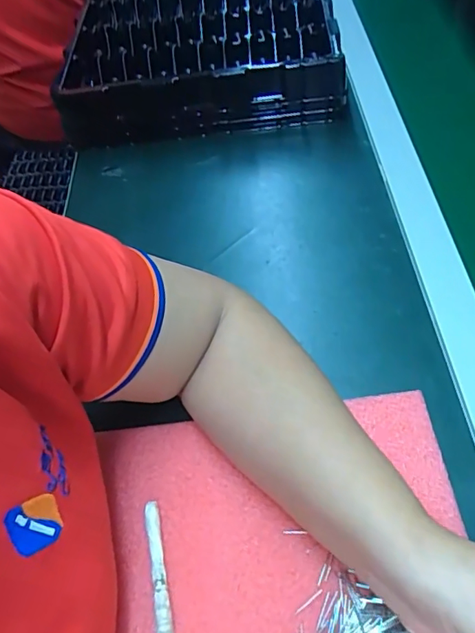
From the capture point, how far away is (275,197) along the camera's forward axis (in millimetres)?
533

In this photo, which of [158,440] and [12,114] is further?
[12,114]

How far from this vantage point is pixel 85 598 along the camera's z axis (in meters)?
0.255

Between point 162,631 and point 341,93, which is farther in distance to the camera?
point 341,93

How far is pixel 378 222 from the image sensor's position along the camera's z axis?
48.3 centimetres

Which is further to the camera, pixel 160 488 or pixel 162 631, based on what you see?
pixel 160 488

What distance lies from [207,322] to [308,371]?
7.6 cm

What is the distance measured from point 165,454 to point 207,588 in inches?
3.74

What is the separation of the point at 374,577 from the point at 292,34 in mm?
589

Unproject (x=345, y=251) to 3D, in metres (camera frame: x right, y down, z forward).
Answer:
(0.104, -0.062, 0.474)

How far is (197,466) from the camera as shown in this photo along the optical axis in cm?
36.2

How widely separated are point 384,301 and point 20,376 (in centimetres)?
30.8

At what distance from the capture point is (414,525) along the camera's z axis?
0.854ft

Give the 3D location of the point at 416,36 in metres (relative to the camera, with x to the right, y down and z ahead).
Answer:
(0.374, -0.582, 1.020)

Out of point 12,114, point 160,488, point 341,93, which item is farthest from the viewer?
point 12,114

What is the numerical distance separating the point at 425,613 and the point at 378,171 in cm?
41.6

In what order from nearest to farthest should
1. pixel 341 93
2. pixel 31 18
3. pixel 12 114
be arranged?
pixel 341 93
pixel 31 18
pixel 12 114

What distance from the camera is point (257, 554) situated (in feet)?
1.061

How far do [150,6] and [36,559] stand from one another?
71.9 cm

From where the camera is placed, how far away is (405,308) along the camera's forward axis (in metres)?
0.428

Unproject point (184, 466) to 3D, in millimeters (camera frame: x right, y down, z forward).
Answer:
(-38, 108, 363)

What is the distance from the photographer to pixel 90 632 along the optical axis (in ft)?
0.830

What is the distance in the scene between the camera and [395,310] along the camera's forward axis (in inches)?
16.88
